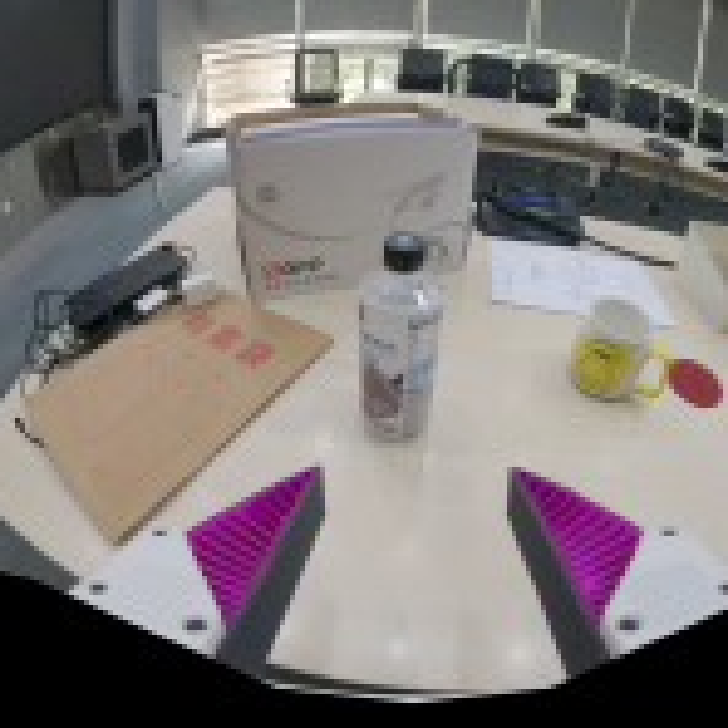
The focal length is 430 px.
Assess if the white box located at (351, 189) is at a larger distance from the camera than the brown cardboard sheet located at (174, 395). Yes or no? Yes
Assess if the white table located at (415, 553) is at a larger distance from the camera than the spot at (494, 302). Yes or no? No
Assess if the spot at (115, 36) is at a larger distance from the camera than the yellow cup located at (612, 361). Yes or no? Yes
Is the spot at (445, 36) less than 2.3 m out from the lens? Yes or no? No
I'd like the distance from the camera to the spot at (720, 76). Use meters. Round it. 3.14 m
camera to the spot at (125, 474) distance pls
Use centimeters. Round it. 35 cm
